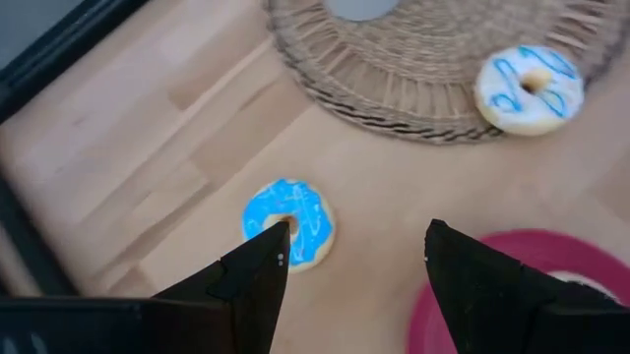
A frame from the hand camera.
Q: Where along the depth axis is the spot at (x=578, y=45), counting from the camera?
A: Approximately 30.3 cm
Q: How far is the spot at (x=423, y=129) from me, looking through this camera?
A: Approximately 30.3 cm
Q: What is the true 3D distance from the spot at (x=578, y=45) to the spot at (x=200, y=23)?
A: Approximately 39.2 cm
Q: Give the depth of the spot at (x=503, y=51) relative to the camera.
A: Approximately 28.5 cm
Q: Depth reading at the spot at (x=200, y=23)?
A: Approximately 36.0 cm
Q: Straight-line distance, the spot at (x=503, y=51) to the spot at (x=365, y=14)?
A: Approximately 13.8 cm
Q: 75 cm — is the spot at (x=103, y=248) closer than that to the camera? (Y/N)
A: Y
